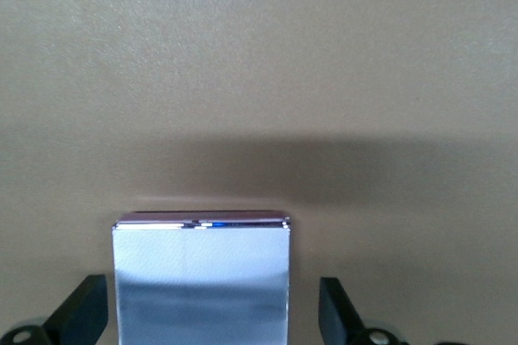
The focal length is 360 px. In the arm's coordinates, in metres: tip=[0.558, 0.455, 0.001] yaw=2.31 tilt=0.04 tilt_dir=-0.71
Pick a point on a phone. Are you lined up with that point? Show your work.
Phone: at (201, 294)
Going straight down, the gripper lands at: (216, 286)
Gap right in the picture ≈ -0.005 m
Gap up in the picture ≈ 0.002 m
Picture right, in the arm's axes = (cos(yaw), sin(yaw)) = (cos(2.31), sin(2.31)) = (-0.674, 0.739)
Picture up, in the arm's axes = (-sin(yaw), cos(yaw)) = (-0.739, -0.674)
Move = gap right × picture right + gap up × picture up = -0.005 × (-0.674, 0.739) + 0.002 × (-0.739, -0.674) = (0.002, -0.005) m
New position = tip + move = (0.558, 0.455) + (0.002, -0.005) = (0.560, 0.450) m
Length of the move = √(0.002² + (-0.005)²) = 0.005 m
Lined up (within 0.02 m)? 0.005 < 0.02, so yes
